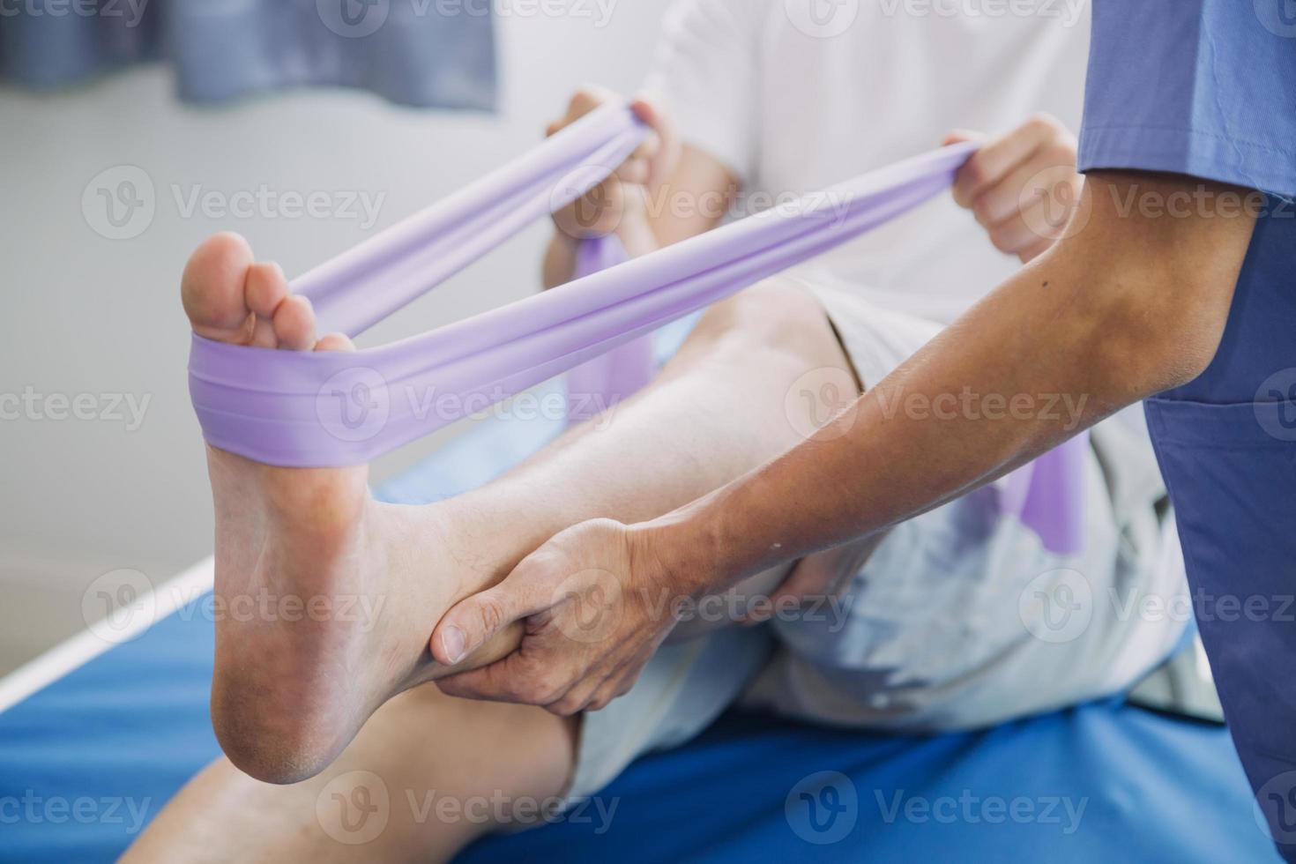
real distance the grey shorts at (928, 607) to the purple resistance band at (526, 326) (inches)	13.2
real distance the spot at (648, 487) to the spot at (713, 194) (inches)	22.3
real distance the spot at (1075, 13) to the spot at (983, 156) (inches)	9.8
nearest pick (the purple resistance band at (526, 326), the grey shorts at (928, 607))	purple resistance band
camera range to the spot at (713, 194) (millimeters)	1468
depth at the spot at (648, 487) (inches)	37.4
